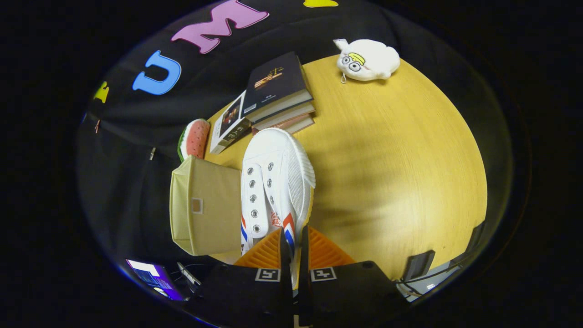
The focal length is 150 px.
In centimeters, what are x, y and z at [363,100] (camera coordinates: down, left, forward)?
(-19.9, -16.9, 30.8)

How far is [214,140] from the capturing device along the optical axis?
1.701ft

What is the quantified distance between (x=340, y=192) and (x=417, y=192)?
0.161 m

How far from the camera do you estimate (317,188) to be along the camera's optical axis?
1.066 ft

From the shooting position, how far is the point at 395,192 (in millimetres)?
233

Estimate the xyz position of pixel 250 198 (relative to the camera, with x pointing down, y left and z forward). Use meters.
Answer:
(0.035, 0.047, 0.150)

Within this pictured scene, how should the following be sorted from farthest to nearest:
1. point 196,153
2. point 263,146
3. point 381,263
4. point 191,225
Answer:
point 196,153
point 191,225
point 381,263
point 263,146

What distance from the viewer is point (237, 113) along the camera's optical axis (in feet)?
1.412

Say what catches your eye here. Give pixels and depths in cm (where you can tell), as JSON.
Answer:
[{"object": "beige fabric box", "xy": [205, 205], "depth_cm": 30.0}, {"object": "white mesh-sided canvas shoe", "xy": [275, 182]}]

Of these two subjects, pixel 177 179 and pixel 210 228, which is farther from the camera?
pixel 177 179

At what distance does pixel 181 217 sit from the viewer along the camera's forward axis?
358 mm

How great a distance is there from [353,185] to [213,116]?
2.760 ft

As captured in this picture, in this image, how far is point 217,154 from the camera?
56.2cm

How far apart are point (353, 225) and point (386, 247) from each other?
0.092 metres

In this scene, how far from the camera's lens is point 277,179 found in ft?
0.461

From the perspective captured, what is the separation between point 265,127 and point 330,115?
0.172 metres

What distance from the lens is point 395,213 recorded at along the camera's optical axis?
22.3cm

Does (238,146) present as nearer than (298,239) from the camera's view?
No
